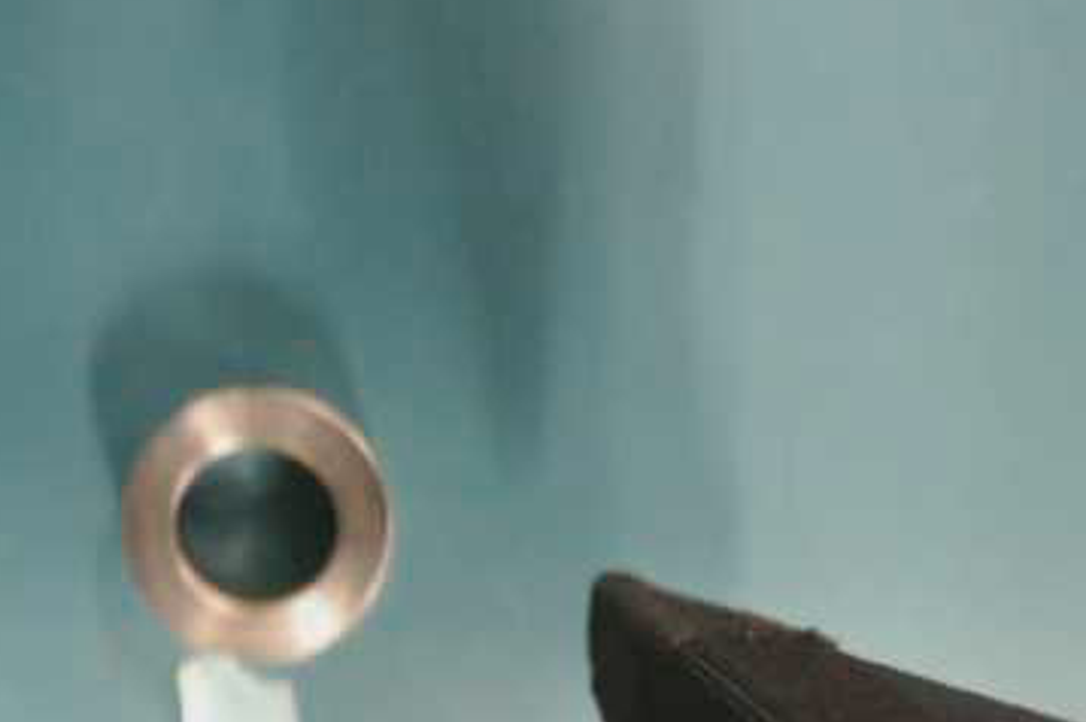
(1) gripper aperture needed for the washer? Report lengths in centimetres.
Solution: Somewhere near 2.3 cm.
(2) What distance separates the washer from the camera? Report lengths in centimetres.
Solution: It's 17.4 cm away.
